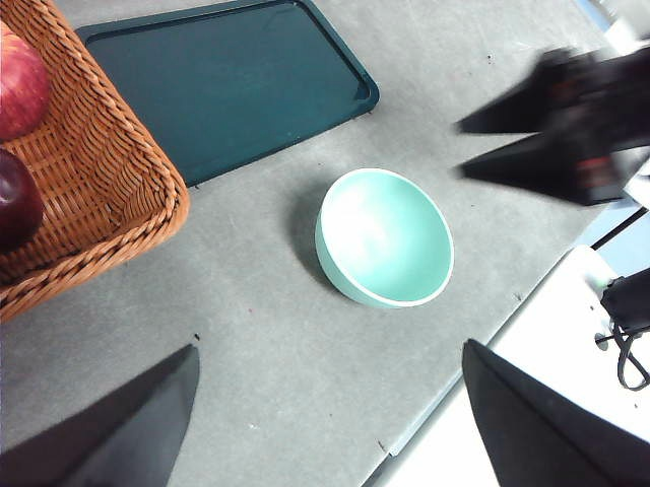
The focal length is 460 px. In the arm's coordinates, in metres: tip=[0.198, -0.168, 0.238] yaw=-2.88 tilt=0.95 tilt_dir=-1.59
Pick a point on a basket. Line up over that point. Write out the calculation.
Basket: at (103, 203)
Where the gripper would land: (213, 454)
Error right in the picture ≈ -0.100 m
Error up in the picture ≈ 0.155 m
Picture right, in the arm's axes = (cos(yaw), sin(yaw)) = (cos(-2.88), sin(-2.88)) = (-0.966, -0.259)
Picture up, in the arm's axes = (-sin(yaw), cos(yaw)) = (0.259, -0.966)
Move = error right × picture right + error up × picture up = -0.100 × (-0.966, -0.259) + 0.155 × (0.259, -0.966) = (0.137, -0.124) m
Goal = tip + move = (0.198, -0.168) + (0.137, -0.124) = (0.335, -0.292) m
Distance to move = √(0.137² + (-0.124)²) = 0.185 m
Lined up before moving (within 0.02 m)? 0.185 ≥ 0.02, so no
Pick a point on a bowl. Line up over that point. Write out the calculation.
Bowl: at (386, 238)
Where the gripper would land: (213, 454)
Error right in the picture ≈ 0.135 m
Error up in the picture ≈ 0.190 m
Picture right, in the arm's axes = (cos(yaw), sin(yaw)) = (cos(-2.88), sin(-2.88)) = (-0.966, -0.259)
Picture up, in the arm's axes = (-sin(yaw), cos(yaw)) = (0.259, -0.966)
Move = error right × picture right + error up × picture up = 0.135 × (-0.966, -0.259) + 0.190 × (0.259, -0.966) = (-0.081, -0.219) m
Goal = tip + move = (0.198, -0.168) + (-0.081, -0.219) = (0.117, -0.387) m
Distance to move = √((-0.081)² + (-0.219)²) = 0.233 m
Lined up before moving (within 0.02 m)? 0.233 ≥ 0.02, so no
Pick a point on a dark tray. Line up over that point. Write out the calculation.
Dark tray: at (224, 85)
Where the gripper would land: (213, 454)
Error right in the picture ≈ -0.033 m (as if seen from straight overhead; perspective puts the point's pixel right of the landing spot)
Error up in the picture ≈ 0.306 m
Picture right, in the arm's axes = (cos(yaw), sin(yaw)) = (cos(-2.88), sin(-2.88)) = (-0.966, -0.259)
Picture up, in the arm's axes = (-sin(yaw), cos(yaw)) = (0.259, -0.966)
Move = error right × picture right + error up × picture up = -0.033 × (-0.966, -0.259) + 0.306 × (0.259, -0.966) = (0.111, -0.287) m
Goal = tip + move = (0.198, -0.168) + (0.111, -0.287) = (0.309, -0.455) m
Distance to move = √(0.111² + (-0.287)²) = 0.308 m
Lined up before moving (within 0.02 m)? 0.308 ≥ 0.02, so no
